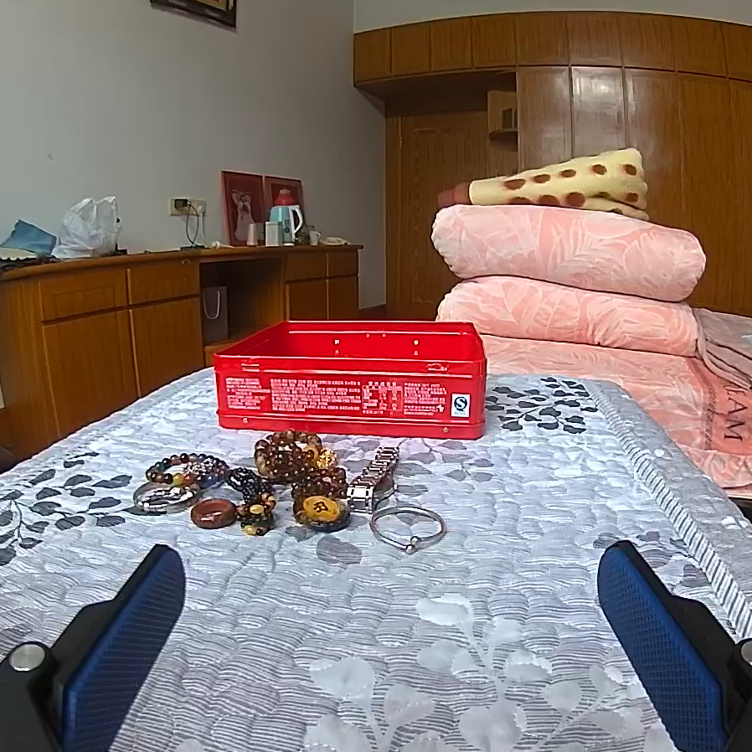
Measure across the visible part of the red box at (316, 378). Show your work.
Real size ≈ 23.8 cm
Opposite edges: (214, 377), (485, 381)
Size in the image = √((485 − 214)² + (381 − 377)²) = 271 px
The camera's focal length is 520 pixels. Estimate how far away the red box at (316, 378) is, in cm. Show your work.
Depth = focal length × real size / size in the image = 520 × 23.8 / 271 = 45.7 cm
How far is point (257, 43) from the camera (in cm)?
258.0
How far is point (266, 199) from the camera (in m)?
2.953
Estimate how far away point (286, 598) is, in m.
0.229
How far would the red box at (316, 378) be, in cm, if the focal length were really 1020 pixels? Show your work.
Depth = focal length × real size / size in the image = 1020 × 23.8 / 271 = 89.6 cm
